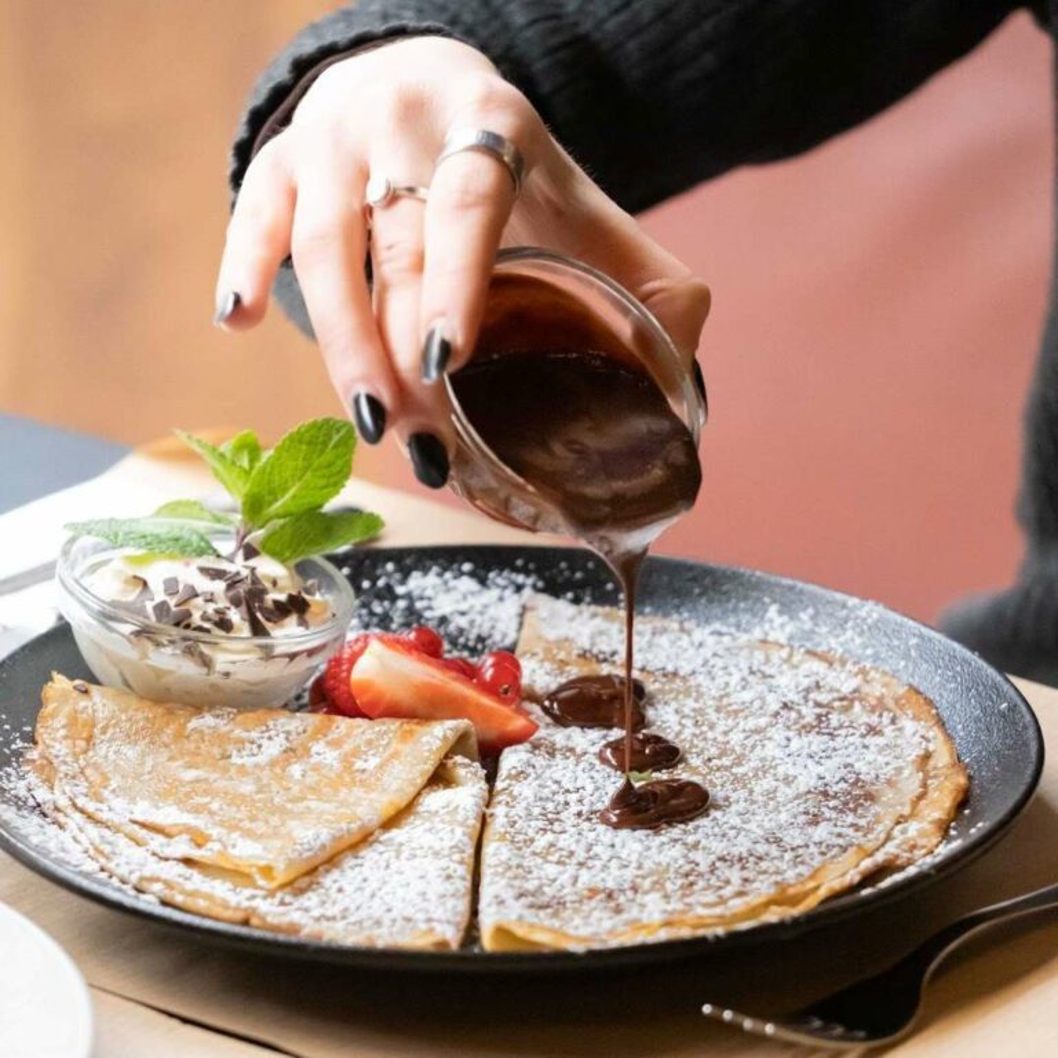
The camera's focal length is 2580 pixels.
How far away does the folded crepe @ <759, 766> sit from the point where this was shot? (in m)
0.650 meters

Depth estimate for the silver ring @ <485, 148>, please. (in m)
0.628 meters

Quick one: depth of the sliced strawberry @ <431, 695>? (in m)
0.673 meters

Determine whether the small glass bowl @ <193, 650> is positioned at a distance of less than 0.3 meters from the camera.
no

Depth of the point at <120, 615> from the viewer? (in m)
0.659 meters

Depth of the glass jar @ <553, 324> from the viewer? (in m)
0.626 meters

